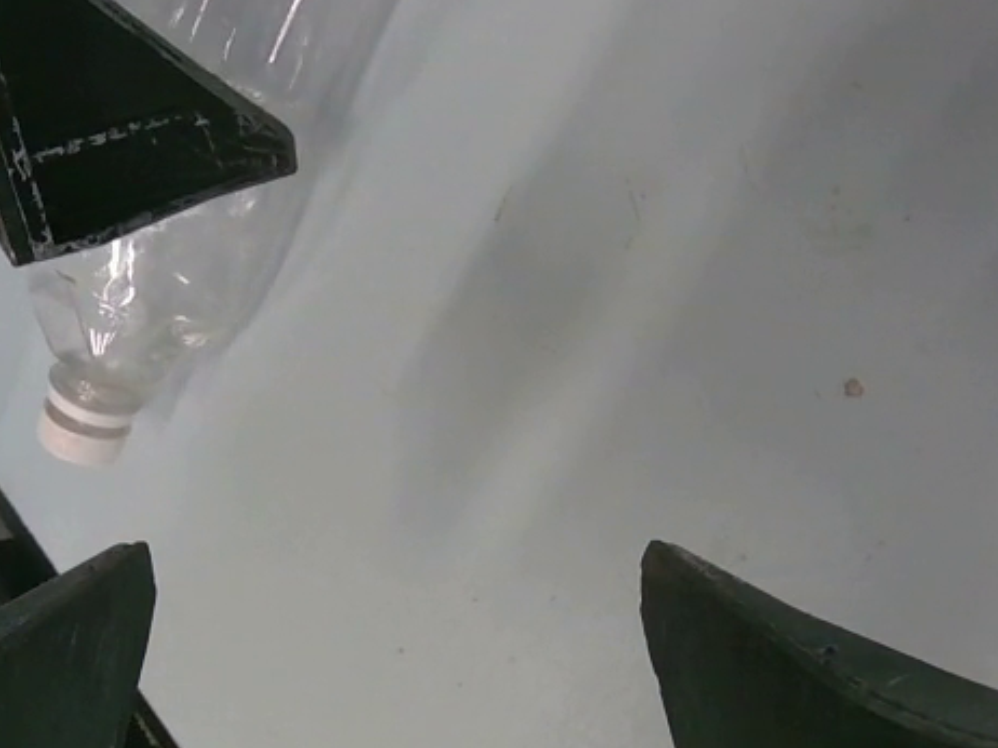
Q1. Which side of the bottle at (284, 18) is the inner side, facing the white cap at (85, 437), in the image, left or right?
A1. Left

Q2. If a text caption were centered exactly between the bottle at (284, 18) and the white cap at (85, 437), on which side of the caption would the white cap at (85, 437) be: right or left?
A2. Left

